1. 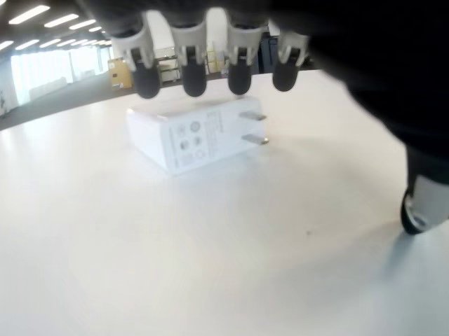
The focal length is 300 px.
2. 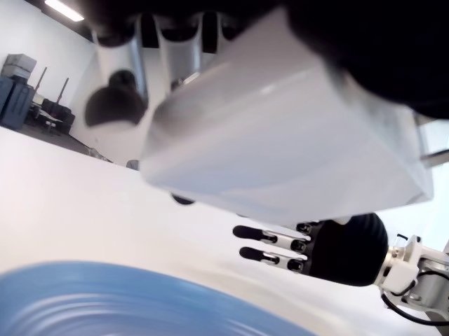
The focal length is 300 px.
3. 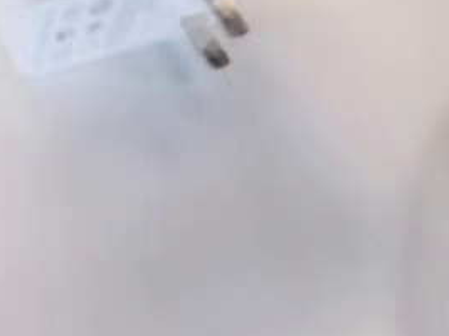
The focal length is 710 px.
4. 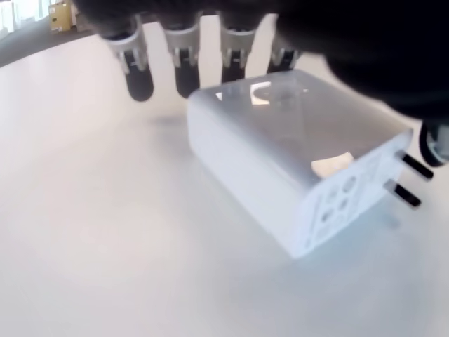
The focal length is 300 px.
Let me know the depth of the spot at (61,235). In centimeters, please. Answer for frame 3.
15.4 cm
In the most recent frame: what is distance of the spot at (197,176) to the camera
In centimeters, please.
13.3 cm
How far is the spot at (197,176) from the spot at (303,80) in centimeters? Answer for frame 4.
6.6 cm
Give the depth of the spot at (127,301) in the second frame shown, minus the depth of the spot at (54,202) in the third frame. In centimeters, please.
-3.0 cm
